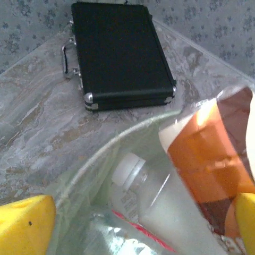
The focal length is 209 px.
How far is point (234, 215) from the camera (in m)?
0.094
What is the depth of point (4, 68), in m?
0.467
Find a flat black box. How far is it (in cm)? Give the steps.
Position in the image: (118, 53)
Endpoints: (62, 59), (162, 49)
Apparent span = sqrt((162 - 62)**2 + (59 - 49)**2) = 100 px
Physical span ~ 24.7 cm
Depth = focal length * physical span / apparent span = 209 * 24.7 / 100 = 51.6 cm
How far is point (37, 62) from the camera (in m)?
0.494
